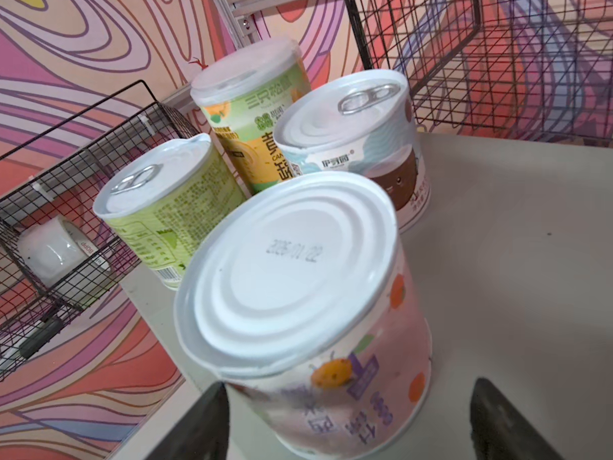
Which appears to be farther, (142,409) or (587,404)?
(142,409)

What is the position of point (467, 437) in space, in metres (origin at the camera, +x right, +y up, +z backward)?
(0.052, -0.062, -0.108)

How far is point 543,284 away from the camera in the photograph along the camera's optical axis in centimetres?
12.8

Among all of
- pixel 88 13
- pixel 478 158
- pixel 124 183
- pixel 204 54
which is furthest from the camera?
pixel 204 54

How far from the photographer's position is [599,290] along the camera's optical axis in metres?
0.118

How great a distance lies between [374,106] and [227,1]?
1.708 feet

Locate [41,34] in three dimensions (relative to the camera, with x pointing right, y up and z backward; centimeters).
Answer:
(-33.9, 24.0, -46.4)

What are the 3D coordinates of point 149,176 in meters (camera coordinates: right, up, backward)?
(-0.092, 0.031, -0.212)

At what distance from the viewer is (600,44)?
0.256m

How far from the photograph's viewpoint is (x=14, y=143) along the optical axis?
1.586 ft

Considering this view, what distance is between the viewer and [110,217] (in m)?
0.195

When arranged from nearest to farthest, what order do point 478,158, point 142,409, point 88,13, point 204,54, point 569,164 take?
point 569,164
point 478,158
point 88,13
point 204,54
point 142,409

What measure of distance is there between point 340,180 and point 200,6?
0.577 metres

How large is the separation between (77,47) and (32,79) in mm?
68

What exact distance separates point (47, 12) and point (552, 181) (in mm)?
600

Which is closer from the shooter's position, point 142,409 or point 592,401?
point 592,401

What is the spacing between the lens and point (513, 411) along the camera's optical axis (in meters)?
0.075

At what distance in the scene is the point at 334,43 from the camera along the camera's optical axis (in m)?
0.489

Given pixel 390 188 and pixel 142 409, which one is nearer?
pixel 390 188

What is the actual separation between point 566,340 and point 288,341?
3.93 inches

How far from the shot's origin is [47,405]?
0.610 m

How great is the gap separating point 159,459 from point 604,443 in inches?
4.58

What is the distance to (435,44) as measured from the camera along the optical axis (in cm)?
37.3
